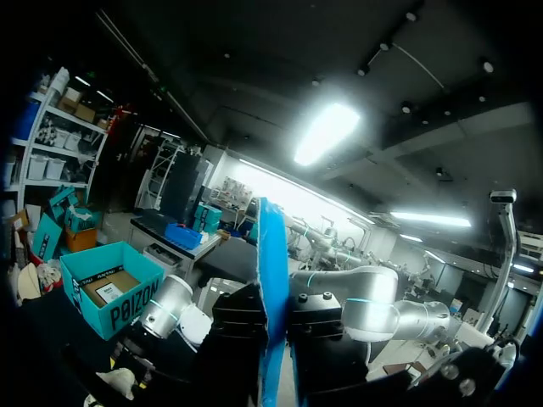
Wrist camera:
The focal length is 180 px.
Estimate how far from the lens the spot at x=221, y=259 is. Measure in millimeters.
1417 millimeters
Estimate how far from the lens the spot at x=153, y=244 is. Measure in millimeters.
1387 millimeters
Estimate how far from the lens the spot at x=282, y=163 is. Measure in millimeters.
5221 millimeters
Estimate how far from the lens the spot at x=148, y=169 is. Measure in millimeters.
2976 millimeters
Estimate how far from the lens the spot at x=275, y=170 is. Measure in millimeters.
5272 millimeters
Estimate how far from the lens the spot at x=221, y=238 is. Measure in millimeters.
2109 millimeters
